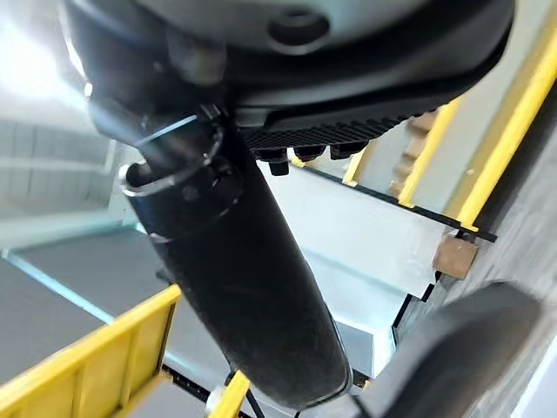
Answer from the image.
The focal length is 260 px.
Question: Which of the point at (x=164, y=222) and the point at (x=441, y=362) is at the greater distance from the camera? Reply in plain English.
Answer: The point at (x=441, y=362), I'd say.

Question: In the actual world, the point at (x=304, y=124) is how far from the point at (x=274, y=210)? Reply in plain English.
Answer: Roughly 0.024 metres in a straight line.

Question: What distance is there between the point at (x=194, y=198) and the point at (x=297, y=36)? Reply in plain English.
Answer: Around 0.038 metres.

